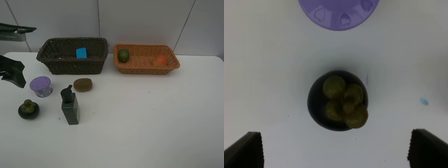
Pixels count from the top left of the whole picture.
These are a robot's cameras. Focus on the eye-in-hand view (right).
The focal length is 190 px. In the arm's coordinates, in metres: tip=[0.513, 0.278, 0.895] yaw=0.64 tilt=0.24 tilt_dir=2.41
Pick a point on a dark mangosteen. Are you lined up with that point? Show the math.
Dark mangosteen: at (337, 100)
Going straight down, the gripper lands at: (335, 99)
Error right in the image ≈ 0.003 m
Error up in the image ≈ -0.001 m
Image right, in the arm's axes = (cos(yaw), sin(yaw)) = (cos(0.64), sin(0.64)) = (0.802, 0.597)
Image up, in the arm's axes = (-sin(yaw), cos(yaw)) = (-0.597, 0.802)
Move = error right × image right + error up × image up = 0.003 × (0.802, 0.597) + (-0.001) × (-0.597, 0.802) = (0.003, 0.001) m
Goal = tip + move = (0.513, 0.278) + (0.003, 0.001) = (0.516, 0.279) m
Distance to move = √(0.003² + 0.001²) = 0.003 m
Lined up (within 0.02 m)? 0.003 < 0.02, so yes
